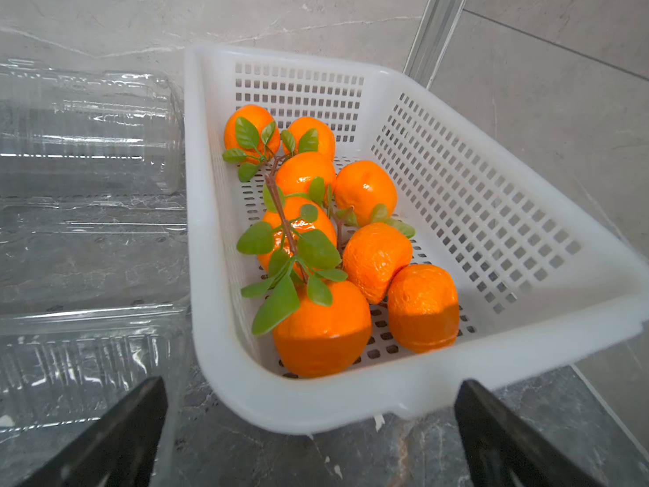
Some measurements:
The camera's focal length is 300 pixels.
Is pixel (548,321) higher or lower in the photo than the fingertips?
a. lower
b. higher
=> b. higher
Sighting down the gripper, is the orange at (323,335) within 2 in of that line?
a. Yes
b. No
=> a. Yes
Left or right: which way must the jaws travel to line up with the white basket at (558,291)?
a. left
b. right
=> b. right
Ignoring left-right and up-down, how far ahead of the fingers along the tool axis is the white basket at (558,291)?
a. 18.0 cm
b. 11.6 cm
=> b. 11.6 cm
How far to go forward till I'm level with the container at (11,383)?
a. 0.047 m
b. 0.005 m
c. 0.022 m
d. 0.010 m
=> a. 0.047 m
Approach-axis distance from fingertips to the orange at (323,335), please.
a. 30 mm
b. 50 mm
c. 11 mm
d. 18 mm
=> b. 50 mm
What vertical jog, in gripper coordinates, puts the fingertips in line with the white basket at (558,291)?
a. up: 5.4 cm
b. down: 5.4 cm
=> b. down: 5.4 cm
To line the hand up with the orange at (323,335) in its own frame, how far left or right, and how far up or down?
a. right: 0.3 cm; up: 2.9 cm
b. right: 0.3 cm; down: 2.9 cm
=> b. right: 0.3 cm; down: 2.9 cm
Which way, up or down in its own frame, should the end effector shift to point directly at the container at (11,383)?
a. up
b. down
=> b. down
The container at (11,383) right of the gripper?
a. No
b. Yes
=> a. No
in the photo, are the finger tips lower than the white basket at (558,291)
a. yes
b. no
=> a. yes
